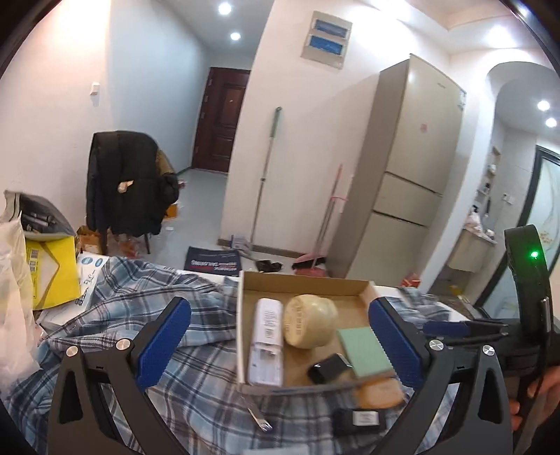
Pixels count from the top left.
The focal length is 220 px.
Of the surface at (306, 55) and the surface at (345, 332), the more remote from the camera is the surface at (306, 55).
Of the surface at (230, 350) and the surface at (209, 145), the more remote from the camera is the surface at (209, 145).
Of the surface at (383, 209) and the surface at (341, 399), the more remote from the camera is the surface at (383, 209).
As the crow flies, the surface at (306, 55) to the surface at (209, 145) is 310.5 centimetres.
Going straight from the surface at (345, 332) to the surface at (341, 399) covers 11.7 centimetres.
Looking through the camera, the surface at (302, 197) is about 164.2 centimetres away.
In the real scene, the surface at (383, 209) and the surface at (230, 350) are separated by 122.7 centimetres, point to point.
